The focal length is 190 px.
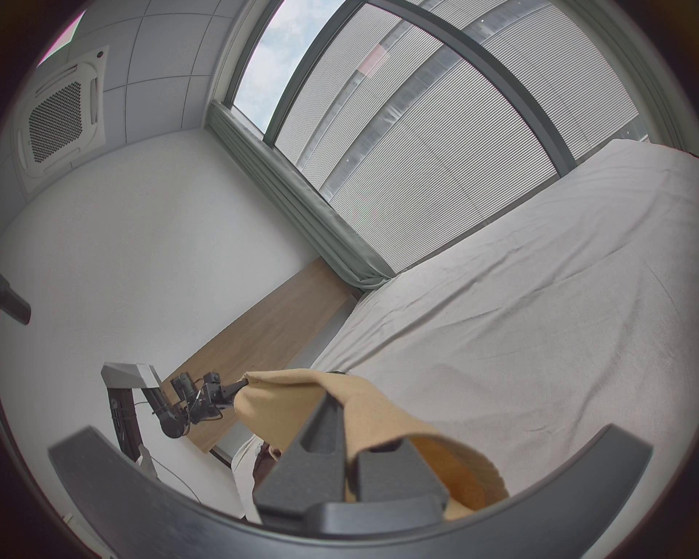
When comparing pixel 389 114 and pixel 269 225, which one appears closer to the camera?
pixel 389 114

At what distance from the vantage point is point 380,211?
4.064 feet

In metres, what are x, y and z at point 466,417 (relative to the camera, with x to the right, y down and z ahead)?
(0.203, 0.239, 0.250)

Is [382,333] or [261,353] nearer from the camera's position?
[382,333]

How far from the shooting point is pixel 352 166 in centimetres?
116.8

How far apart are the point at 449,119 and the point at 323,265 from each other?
1.292m

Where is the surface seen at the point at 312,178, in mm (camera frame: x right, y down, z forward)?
(-297, -801, 1360)

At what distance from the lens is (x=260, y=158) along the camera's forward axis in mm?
1307

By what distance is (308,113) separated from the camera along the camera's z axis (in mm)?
1085

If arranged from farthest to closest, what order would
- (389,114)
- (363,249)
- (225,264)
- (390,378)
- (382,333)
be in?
(363,249)
(225,264)
(389,114)
(382,333)
(390,378)

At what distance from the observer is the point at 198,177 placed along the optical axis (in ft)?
3.939

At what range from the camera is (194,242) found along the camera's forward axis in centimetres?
101.8

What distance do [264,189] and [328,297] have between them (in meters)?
1.084

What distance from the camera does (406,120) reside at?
866 mm

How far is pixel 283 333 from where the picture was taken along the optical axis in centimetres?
107.5

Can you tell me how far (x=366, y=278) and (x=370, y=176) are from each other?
2.382 feet

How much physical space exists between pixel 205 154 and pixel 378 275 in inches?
78.01

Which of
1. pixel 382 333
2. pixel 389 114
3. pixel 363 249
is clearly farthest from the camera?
pixel 363 249

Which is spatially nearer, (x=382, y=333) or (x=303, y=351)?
(x=382, y=333)

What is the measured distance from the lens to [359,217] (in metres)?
1.340

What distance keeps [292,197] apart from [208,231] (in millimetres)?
670

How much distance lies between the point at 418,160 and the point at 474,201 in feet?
1.318

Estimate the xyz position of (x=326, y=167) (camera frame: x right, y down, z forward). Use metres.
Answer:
(-0.176, -0.831, 1.260)
